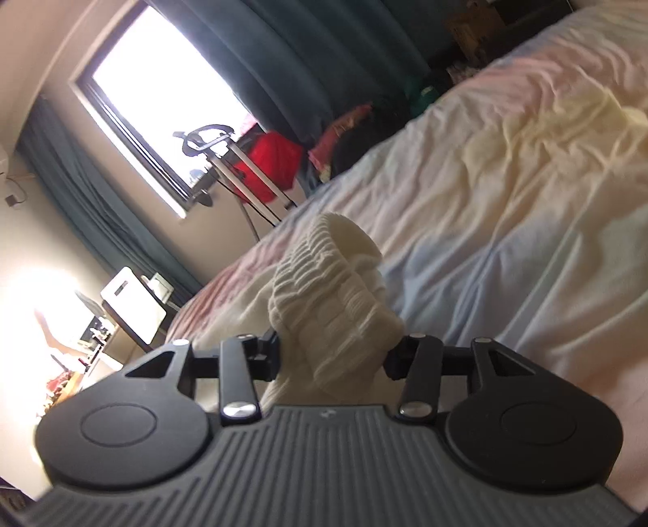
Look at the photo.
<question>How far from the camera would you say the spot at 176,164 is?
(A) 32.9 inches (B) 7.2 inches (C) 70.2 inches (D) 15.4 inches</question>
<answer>C</answer>
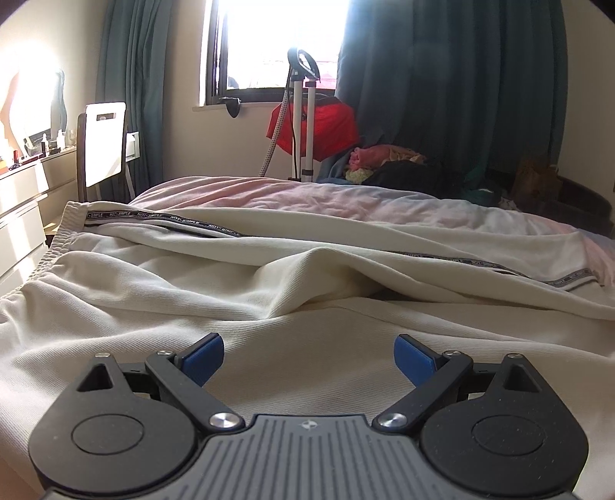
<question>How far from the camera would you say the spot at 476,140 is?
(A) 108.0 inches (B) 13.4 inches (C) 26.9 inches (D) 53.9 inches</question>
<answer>D</answer>
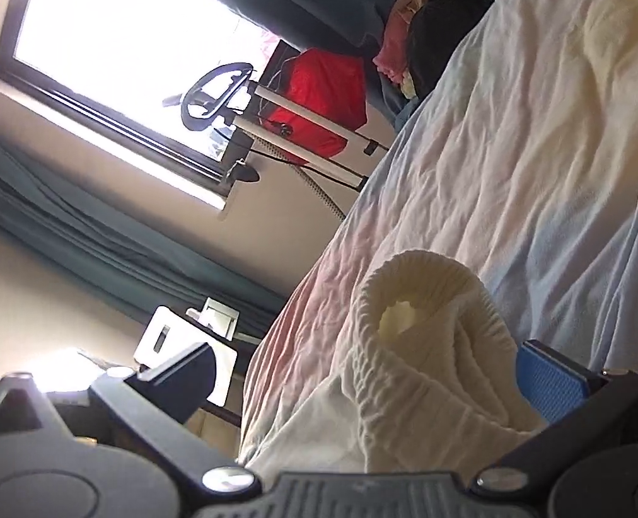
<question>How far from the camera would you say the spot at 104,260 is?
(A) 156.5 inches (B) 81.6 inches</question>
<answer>B</answer>
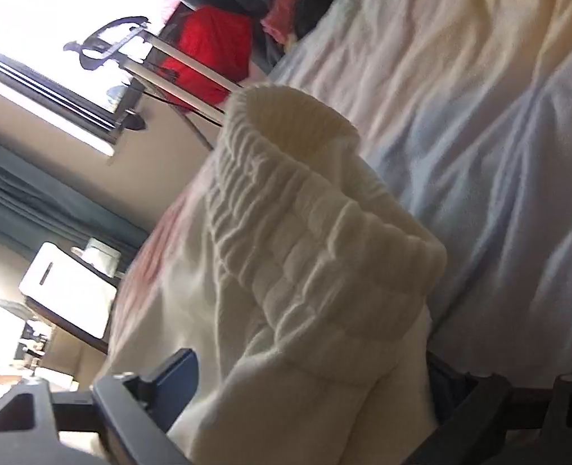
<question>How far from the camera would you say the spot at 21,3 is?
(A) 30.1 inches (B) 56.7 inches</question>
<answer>B</answer>
